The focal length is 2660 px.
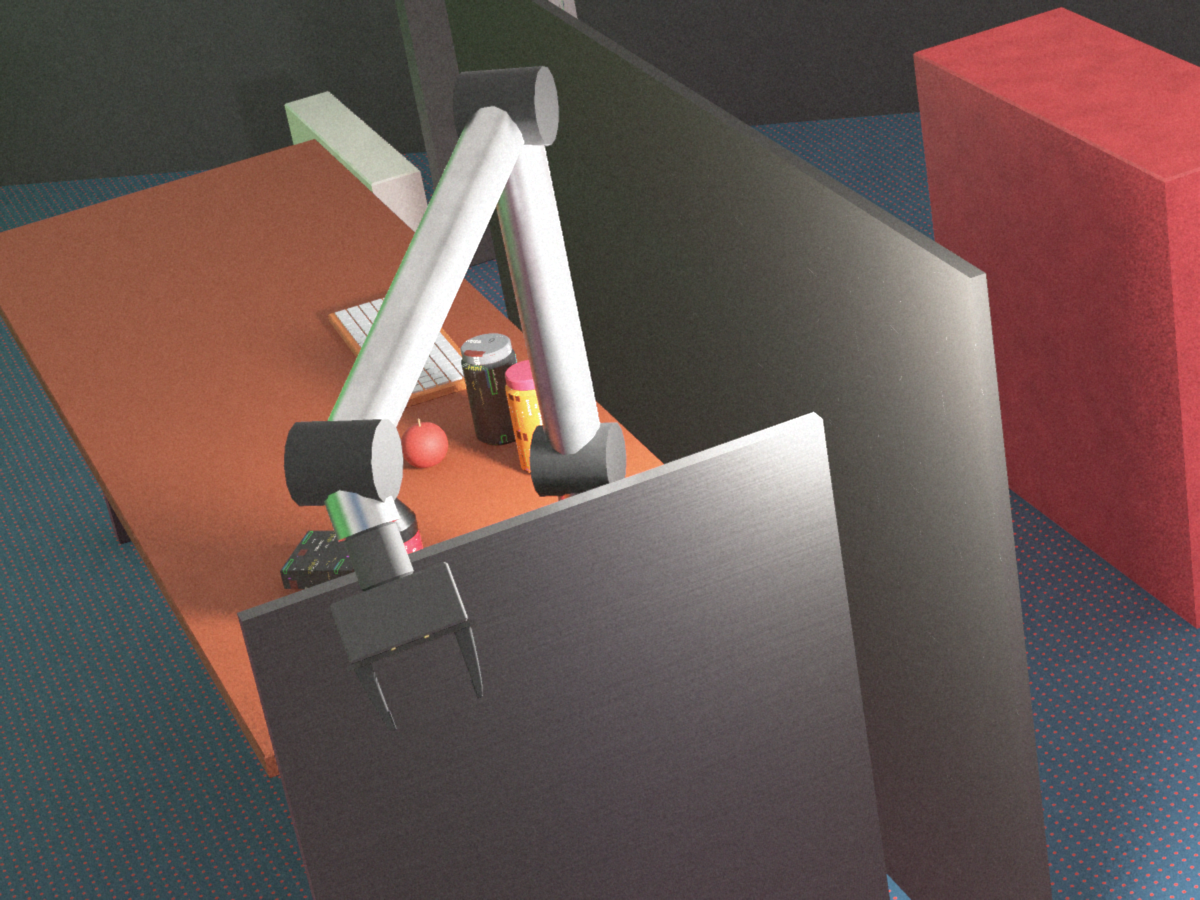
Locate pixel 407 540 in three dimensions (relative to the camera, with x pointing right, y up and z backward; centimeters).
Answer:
(-22.5, -10.6, -311.2)

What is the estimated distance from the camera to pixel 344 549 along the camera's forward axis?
128.96 inches

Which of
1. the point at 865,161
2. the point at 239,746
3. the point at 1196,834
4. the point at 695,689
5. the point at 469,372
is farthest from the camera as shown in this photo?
the point at 865,161

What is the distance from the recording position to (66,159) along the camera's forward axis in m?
7.258

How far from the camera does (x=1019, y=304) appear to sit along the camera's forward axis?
183.28 inches

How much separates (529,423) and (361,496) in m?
0.845

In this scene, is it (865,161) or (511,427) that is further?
(865,161)

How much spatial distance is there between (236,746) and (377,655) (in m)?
2.103

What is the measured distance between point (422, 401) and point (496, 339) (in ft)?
0.732

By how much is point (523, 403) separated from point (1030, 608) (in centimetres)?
150.3

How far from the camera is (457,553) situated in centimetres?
274.1

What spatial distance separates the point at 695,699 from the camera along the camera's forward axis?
2.929 meters

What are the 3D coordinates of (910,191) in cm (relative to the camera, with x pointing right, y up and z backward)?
(73.1, 60.9, -626.3)

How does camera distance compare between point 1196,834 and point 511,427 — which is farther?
point 1196,834

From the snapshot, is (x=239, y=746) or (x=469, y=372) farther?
(x=239, y=746)

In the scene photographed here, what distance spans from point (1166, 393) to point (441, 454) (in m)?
1.371

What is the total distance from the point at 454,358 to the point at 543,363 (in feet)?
2.651

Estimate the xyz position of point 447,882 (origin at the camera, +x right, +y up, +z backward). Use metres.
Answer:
(-0.166, -0.471, -2.892)

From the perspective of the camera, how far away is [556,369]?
2.946m

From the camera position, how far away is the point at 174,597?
3.296 m

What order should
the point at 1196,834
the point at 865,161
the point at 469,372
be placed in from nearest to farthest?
the point at 469,372, the point at 1196,834, the point at 865,161

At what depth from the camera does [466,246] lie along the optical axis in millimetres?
2707

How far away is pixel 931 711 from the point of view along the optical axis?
3602 mm
